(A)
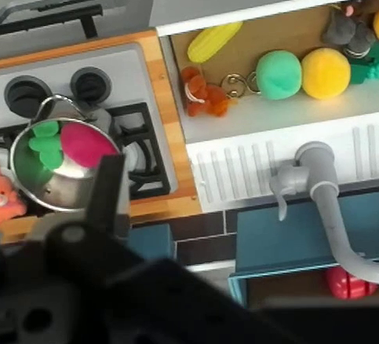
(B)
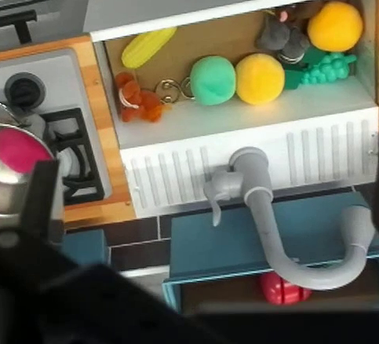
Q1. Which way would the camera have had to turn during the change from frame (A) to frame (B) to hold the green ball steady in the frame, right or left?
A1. left

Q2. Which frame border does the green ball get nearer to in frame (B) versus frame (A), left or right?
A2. left

